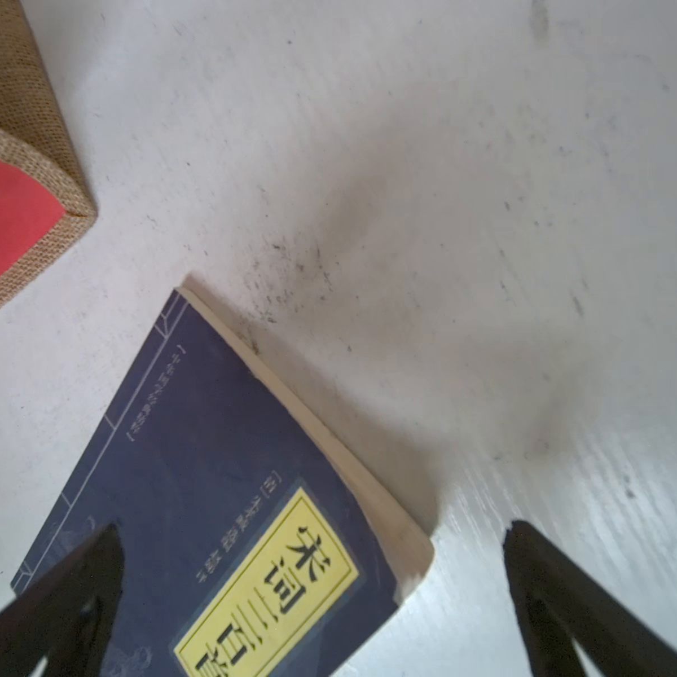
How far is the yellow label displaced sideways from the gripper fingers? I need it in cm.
left by 0.5 centimetres
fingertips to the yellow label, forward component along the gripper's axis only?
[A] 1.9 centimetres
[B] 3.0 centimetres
B
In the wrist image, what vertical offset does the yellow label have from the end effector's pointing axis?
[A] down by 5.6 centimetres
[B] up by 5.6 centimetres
A
